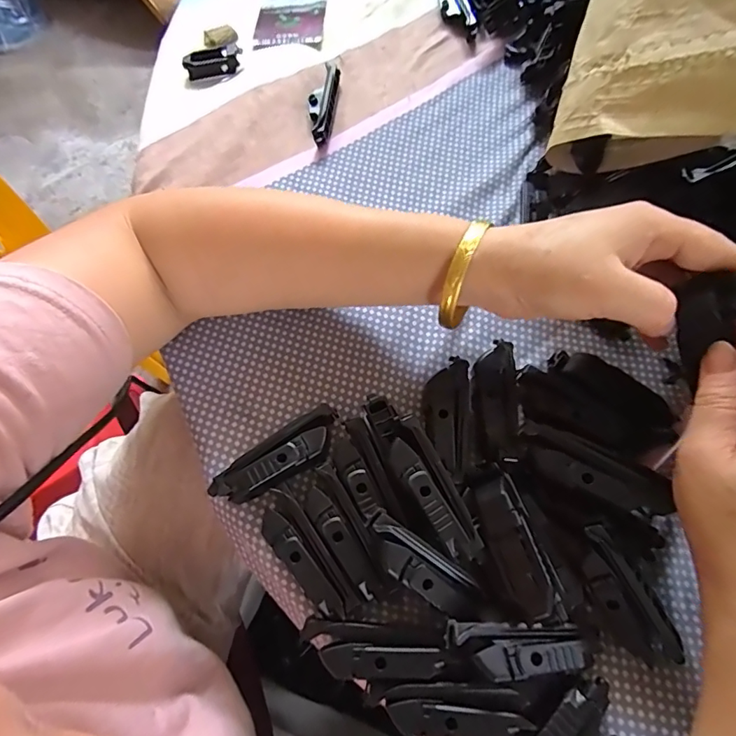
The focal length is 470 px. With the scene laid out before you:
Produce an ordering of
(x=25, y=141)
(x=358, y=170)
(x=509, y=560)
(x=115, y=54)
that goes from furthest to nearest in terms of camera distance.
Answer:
(x=115, y=54)
(x=25, y=141)
(x=358, y=170)
(x=509, y=560)

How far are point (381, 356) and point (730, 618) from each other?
0.210 meters

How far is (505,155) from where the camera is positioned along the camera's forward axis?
36.9 centimetres

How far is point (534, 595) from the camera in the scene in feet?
0.710

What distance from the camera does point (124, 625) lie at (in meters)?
0.247

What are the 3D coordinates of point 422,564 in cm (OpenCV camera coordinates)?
(2.6, 9.4, 22.7)

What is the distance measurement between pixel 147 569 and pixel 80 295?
224mm

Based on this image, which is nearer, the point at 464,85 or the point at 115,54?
the point at 464,85

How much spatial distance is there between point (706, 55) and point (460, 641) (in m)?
0.305

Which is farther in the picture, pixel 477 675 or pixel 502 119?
pixel 502 119

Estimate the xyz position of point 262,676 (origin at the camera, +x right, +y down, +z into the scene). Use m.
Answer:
(-0.165, 0.484, 0.745)

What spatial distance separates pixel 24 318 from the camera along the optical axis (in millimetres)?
211

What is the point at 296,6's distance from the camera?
430mm

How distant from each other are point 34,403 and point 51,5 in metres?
2.533

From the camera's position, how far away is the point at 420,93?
39.5 cm

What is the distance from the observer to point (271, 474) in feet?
0.849

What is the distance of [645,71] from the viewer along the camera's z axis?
25.0 centimetres

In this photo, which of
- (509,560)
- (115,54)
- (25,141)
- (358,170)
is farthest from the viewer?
(115,54)

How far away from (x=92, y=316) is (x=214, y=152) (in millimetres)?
189

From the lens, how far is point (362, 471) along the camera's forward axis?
0.259 metres

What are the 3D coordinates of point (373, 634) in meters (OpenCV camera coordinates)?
(0.003, 0.130, 0.232)

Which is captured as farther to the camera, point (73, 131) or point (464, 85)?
point (73, 131)

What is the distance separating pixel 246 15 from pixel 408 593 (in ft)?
1.609
